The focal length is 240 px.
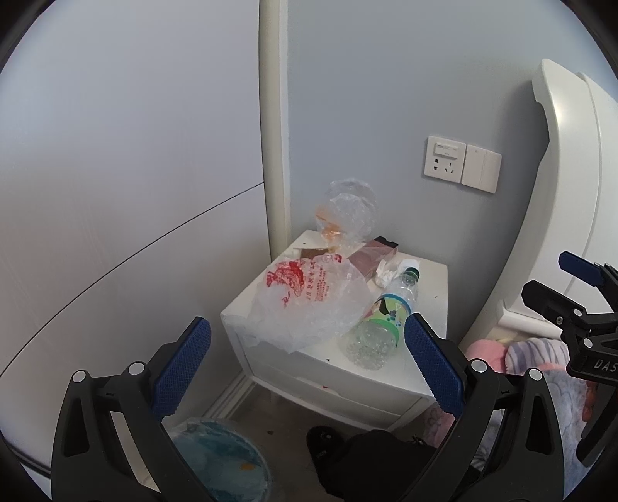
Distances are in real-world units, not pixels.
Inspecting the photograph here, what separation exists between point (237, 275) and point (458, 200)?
550 mm

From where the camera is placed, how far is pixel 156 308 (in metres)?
0.372

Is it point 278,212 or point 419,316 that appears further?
point 278,212

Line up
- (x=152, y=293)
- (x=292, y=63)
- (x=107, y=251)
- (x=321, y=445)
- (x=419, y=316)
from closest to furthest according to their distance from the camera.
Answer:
(x=419, y=316), (x=107, y=251), (x=152, y=293), (x=292, y=63), (x=321, y=445)

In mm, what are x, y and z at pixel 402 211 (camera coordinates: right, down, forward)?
(216, -98, 516)

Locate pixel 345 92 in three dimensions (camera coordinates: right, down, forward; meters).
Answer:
(0.080, -0.354, 0.432)

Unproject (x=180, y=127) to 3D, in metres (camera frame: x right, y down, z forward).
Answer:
(-0.220, -0.217, 0.325)

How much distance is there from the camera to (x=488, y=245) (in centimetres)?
44.2

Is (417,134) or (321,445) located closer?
(417,134)

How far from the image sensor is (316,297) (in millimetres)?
394

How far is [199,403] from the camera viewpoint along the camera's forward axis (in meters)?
0.514

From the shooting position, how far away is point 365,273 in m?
0.443

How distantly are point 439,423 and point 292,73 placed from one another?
0.787 meters

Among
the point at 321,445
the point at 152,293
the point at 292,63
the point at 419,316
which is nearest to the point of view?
the point at 419,316

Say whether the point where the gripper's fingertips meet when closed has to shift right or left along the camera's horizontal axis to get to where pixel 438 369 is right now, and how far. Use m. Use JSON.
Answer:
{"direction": "right", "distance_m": 0.050}

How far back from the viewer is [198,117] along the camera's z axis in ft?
1.153

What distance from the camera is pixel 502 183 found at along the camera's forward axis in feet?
1.197

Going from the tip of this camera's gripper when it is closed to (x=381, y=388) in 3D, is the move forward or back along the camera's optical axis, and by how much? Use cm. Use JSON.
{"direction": "forward", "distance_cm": 16.8}

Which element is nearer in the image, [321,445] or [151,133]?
[151,133]

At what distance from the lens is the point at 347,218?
0.544 m

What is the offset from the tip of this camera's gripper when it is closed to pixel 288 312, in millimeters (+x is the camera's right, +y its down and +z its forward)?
(-30, 54, 222)

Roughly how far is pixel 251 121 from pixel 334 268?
1.235 ft

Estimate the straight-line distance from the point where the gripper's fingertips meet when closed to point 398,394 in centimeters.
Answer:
27.3

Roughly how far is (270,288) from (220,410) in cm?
54.0

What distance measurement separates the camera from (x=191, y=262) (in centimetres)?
43.5

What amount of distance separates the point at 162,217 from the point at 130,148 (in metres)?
0.135

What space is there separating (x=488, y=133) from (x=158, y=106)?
0.606 m
